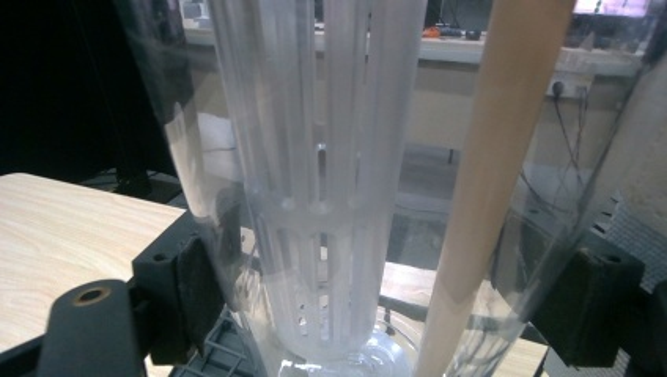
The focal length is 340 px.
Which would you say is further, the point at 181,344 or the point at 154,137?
the point at 154,137

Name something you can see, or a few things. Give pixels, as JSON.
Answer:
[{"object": "container", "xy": [331, 195]}]

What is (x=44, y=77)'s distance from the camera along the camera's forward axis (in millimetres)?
1037

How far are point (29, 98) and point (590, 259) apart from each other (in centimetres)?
137.3

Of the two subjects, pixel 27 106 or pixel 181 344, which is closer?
pixel 181 344

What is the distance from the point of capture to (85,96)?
3.825 ft

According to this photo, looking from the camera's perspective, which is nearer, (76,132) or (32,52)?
(32,52)

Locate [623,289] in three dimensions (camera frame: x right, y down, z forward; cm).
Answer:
(5.5, 1.9, 6.5)

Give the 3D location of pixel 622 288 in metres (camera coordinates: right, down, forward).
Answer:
(0.055, 0.019, 0.064)

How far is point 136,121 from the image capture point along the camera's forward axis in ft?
4.232

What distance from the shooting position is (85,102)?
117.0cm

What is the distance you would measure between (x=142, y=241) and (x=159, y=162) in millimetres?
1171

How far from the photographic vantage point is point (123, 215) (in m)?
0.418

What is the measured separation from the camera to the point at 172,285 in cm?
6.6

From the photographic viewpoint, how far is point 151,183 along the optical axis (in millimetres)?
1482

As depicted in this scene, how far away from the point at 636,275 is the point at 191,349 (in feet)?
0.291

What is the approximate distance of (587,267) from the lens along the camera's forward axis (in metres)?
0.066

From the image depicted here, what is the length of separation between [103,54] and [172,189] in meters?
0.585
